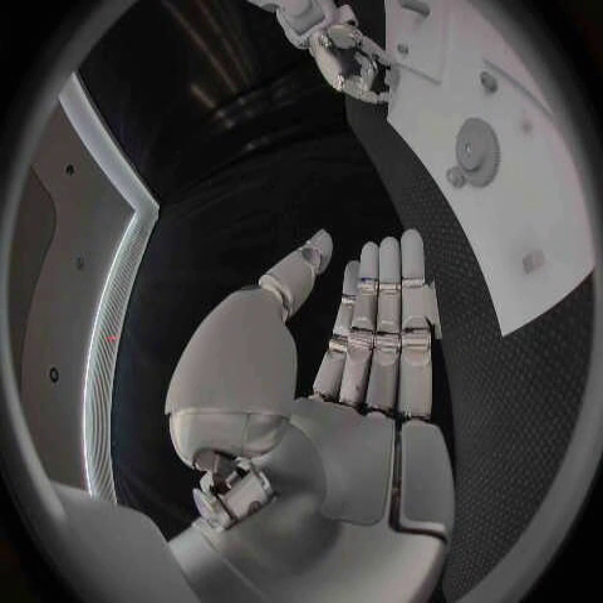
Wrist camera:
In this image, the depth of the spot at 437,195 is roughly 196 mm.
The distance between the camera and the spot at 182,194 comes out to 1448 mm.
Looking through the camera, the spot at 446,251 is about 204 mm away.
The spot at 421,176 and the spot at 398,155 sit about 93 mm from each other.
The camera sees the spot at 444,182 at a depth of 172 mm.
